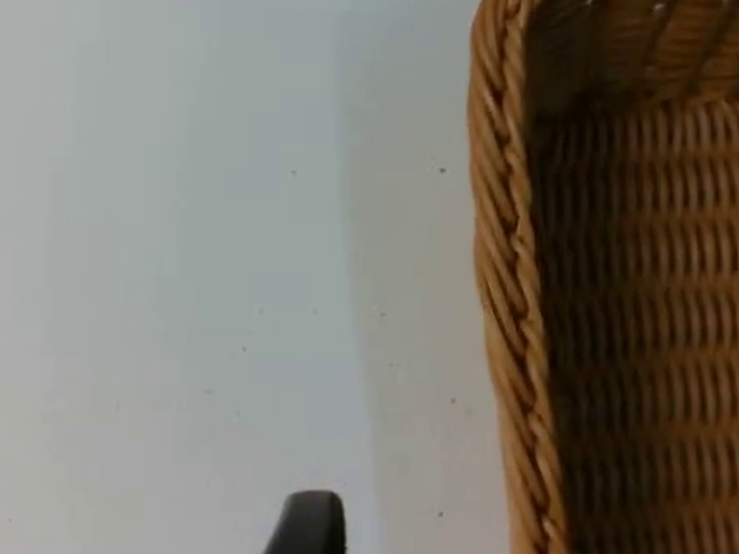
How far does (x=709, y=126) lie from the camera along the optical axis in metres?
0.346

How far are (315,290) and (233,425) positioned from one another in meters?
0.051

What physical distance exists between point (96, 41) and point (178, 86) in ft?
0.097

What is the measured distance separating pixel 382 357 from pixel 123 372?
83 mm

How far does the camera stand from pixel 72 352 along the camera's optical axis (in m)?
0.317

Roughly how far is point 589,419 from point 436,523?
59 millimetres

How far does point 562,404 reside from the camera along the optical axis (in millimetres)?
329

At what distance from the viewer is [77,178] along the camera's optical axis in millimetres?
325

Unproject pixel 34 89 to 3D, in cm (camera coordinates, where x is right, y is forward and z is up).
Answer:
(-10.7, 32.7, 6.0)

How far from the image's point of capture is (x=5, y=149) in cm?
32.3

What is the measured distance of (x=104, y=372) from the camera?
0.319 metres

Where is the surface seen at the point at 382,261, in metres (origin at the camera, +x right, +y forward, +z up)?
(0.004, 0.340, 0.005)

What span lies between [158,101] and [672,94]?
169 millimetres

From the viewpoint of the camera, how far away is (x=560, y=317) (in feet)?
1.088

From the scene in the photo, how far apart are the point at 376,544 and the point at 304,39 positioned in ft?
0.550

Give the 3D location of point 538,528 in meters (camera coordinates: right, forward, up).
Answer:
(0.043, 0.267, -0.065)

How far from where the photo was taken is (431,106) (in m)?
0.348

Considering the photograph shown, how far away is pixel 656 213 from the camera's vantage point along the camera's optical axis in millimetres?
340
